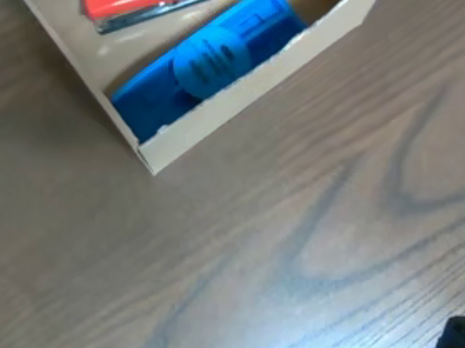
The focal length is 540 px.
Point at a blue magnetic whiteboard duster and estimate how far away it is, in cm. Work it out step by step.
Pixel: (247, 35)
Edge pixels: (125, 121), (289, 5)
Span in pixels = sqrt((289 - 125)^2 + (121 - 5)^2) = 201 px
Real span: about 14.1 cm
Distance from the camera = focal length * real span / span in pixels = 540 * 14.1 / 201 = 37.9 cm
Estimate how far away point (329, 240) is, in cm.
37.0
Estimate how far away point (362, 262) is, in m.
0.365
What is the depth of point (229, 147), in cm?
38.6
